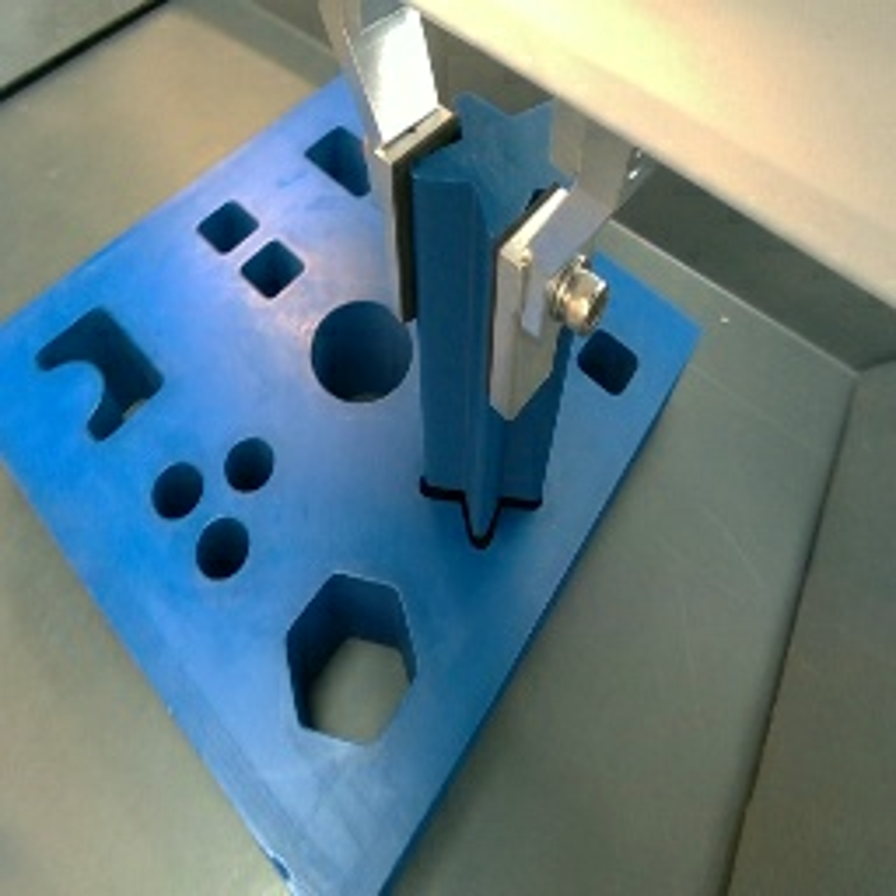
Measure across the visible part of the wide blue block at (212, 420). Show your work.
Actual span ≈ 23.6 cm
Edge pixels: (35, 304), (533, 630)
Apparent span = √((533 - 35)² + (630 - 304)²) = 595 px
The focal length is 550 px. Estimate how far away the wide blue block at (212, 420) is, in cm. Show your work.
Depth = focal length · actual span / apparent span = 550 · 23.6 / 595 = 21.8 cm
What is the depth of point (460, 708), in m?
0.175
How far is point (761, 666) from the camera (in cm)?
23.6
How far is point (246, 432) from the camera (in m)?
0.215
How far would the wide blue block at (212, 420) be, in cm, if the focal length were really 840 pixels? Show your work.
Depth = focal length · actual span / apparent span = 840 · 23.6 / 595 = 33.3 cm
